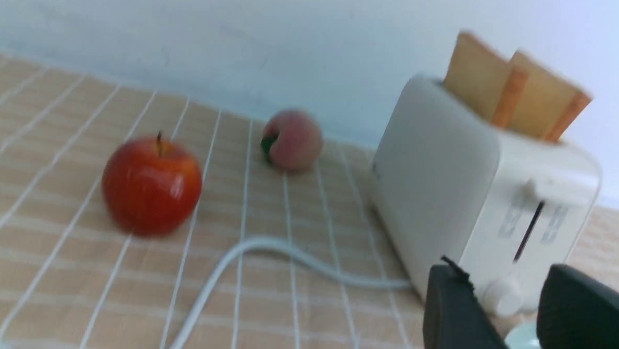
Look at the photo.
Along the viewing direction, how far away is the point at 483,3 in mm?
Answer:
675
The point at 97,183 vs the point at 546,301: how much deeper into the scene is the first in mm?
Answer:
301
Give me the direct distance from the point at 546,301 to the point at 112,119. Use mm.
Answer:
512
